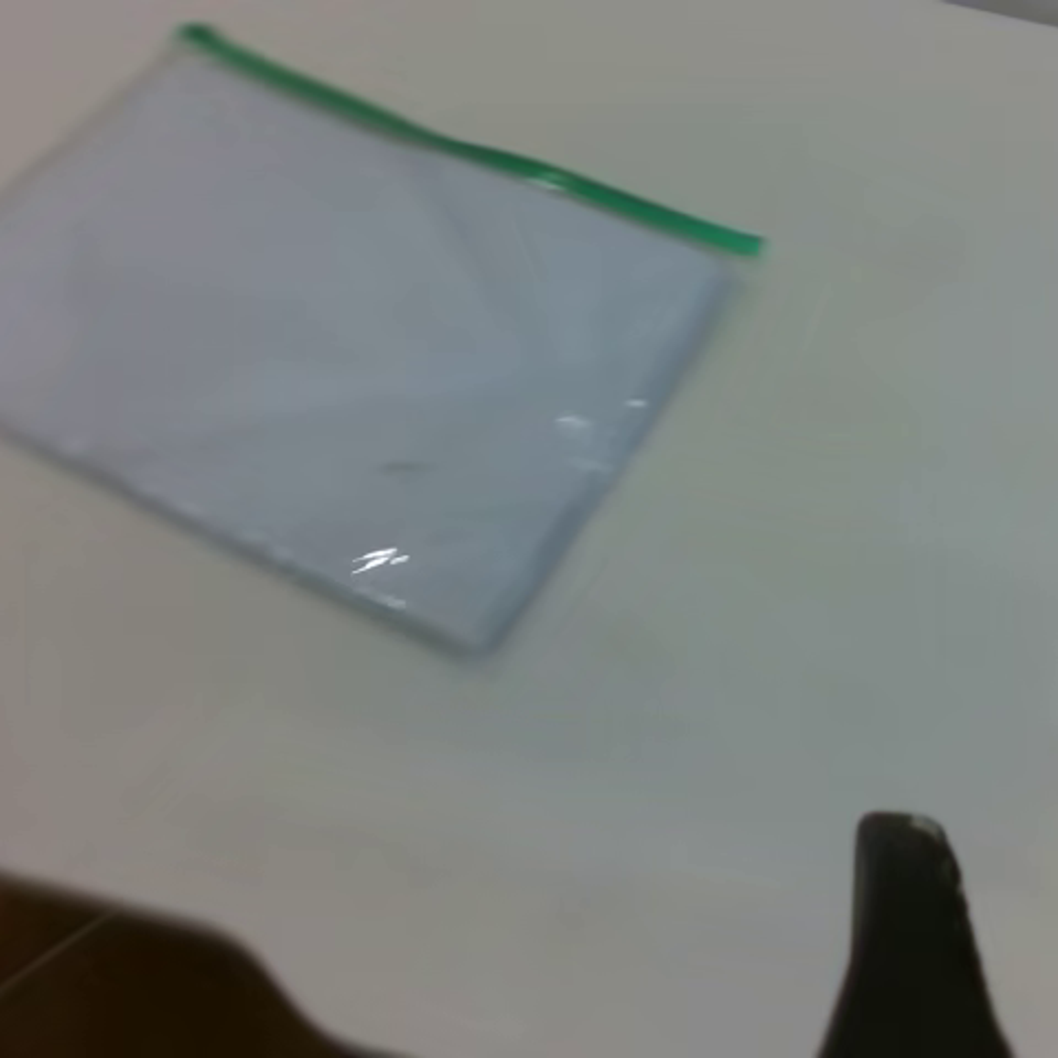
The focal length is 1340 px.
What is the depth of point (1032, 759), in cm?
49.6
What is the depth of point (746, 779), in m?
0.485
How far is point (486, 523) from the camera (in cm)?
53.2
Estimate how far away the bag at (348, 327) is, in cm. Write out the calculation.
Actual size ≈ 30.5 cm
Edge pixels: (23, 178), (630, 457)
Apparent size = √((630 - 23)² + (457 - 178)²) = 668 px
Distance from the camera = focal length × actual size / apparent size = 1340 × 30.5 / 668 = 61.2 cm
